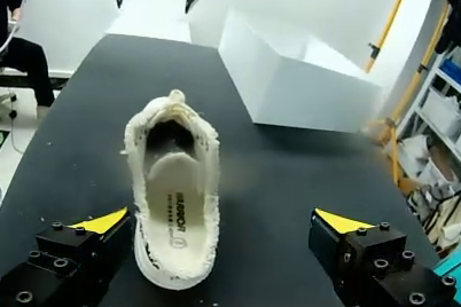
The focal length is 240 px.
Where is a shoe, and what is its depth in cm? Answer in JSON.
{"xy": [172, 147], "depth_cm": 23.4}
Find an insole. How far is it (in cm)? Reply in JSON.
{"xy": [174, 230], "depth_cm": 20.5}
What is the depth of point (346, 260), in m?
0.072
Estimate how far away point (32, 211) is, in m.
0.196
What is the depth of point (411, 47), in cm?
154.7
